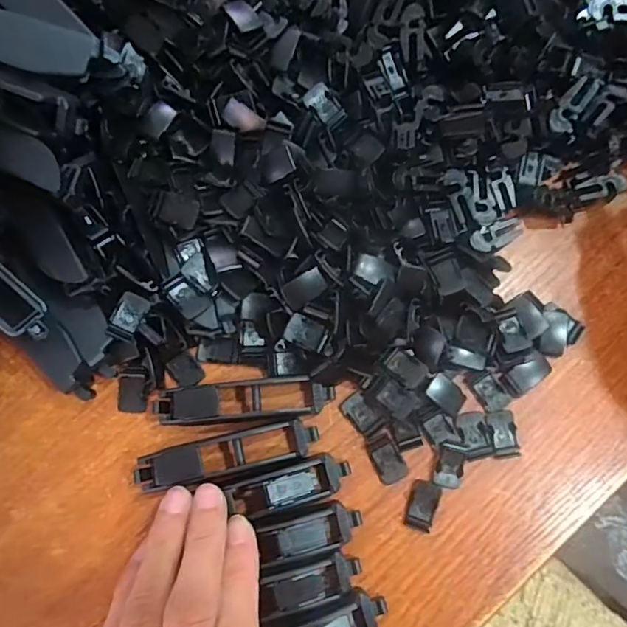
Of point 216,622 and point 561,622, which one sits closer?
point 216,622

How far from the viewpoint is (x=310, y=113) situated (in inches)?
9.44

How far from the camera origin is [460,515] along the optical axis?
22.9 cm

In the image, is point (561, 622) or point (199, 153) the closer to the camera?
point (199, 153)

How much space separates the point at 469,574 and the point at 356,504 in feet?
0.18

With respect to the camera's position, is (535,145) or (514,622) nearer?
(535,145)

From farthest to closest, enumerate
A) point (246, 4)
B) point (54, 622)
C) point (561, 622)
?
point (561, 622) → point (246, 4) → point (54, 622)

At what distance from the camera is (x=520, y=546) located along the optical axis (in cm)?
22.7

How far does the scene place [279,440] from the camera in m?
0.23

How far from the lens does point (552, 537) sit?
22.9 centimetres

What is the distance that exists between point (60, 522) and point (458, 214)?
8.74 inches

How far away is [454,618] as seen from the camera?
8.63 inches

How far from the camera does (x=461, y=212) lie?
246mm

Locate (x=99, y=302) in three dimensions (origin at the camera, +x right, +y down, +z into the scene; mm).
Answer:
(-95, -5, 231)

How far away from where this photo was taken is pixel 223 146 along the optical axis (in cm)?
24.8

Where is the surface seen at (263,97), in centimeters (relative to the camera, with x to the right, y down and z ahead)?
(-2.3, -10.0, 24.3)

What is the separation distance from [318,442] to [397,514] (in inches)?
1.82

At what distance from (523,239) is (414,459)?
11.9 cm

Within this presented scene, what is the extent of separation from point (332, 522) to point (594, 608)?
180 mm

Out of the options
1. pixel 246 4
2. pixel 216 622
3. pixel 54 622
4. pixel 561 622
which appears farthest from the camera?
pixel 561 622

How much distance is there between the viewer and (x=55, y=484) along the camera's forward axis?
0.740ft

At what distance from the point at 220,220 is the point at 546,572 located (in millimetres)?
268

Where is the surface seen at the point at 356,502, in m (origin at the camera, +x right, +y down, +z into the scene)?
(0.019, 0.083, 0.229)
